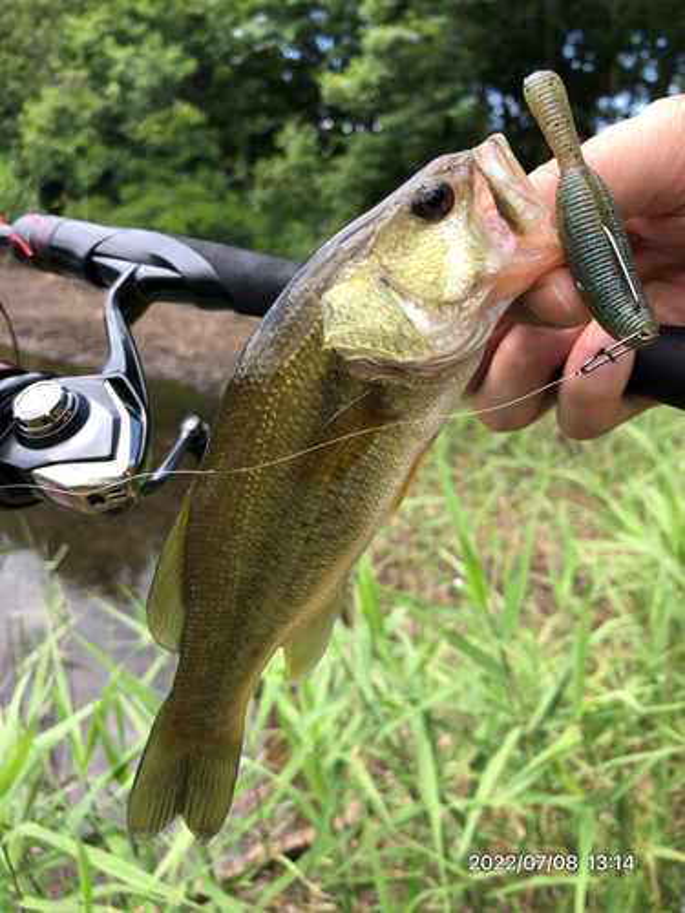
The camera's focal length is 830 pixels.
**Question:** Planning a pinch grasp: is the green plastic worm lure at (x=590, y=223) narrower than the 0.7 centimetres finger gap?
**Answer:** Nope.

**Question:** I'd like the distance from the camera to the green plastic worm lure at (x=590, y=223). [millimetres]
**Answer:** 243 millimetres.

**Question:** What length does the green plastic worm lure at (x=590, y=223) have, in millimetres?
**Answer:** 85 millimetres.

